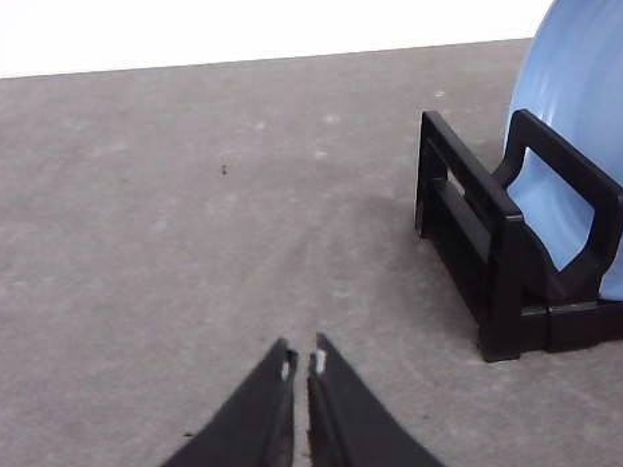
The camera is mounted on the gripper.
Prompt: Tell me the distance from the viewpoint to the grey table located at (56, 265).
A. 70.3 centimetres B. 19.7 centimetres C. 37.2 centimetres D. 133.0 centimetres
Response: C. 37.2 centimetres

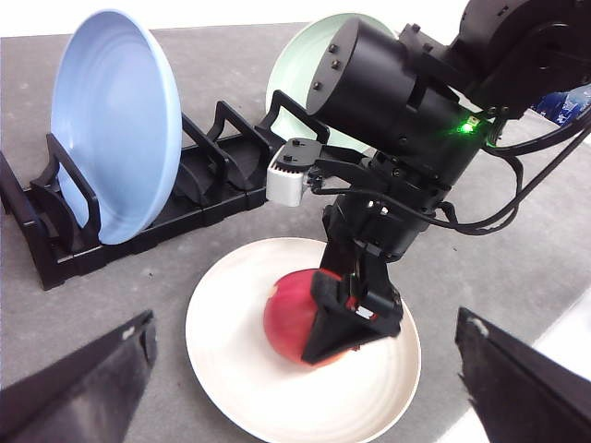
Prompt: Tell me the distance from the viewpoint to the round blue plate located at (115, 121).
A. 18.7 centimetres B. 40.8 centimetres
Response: B. 40.8 centimetres

